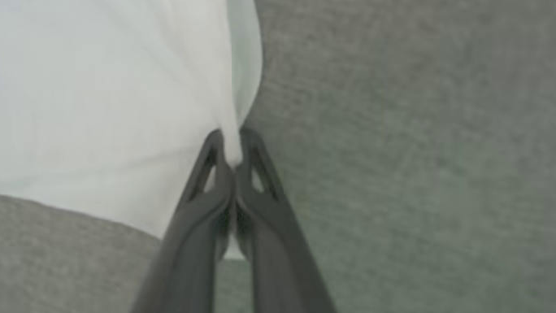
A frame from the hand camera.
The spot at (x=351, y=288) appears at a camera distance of 12 centimeters.
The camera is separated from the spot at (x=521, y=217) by 12 centimeters.
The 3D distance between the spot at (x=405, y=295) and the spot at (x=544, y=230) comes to 4 centimeters.
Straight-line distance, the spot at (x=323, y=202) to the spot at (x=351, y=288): 3 centimeters.
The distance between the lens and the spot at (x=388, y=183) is 12 centimeters.
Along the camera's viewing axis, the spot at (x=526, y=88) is 11 centimeters out.
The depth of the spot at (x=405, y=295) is 13 centimeters.
